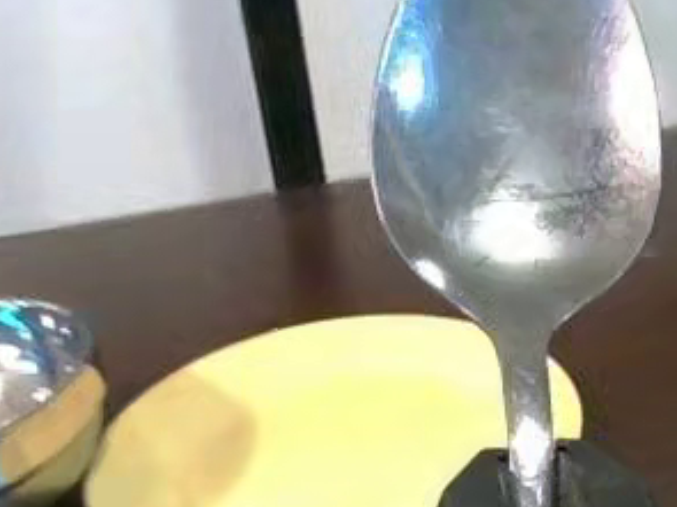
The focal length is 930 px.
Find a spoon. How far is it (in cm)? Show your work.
Pixel: (515, 138)
Edge pixels: (398, 252), (639, 252)
Size in the image = 639 − 398 = 241 px
Real size ≈ 3.3 cm
Distance from the camera = focal length × real size ÷ size in the image = 930 × 3.3 ÷ 241 = 12.7 cm
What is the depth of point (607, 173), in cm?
12.5
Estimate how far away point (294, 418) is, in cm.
40.7
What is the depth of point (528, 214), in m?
0.124
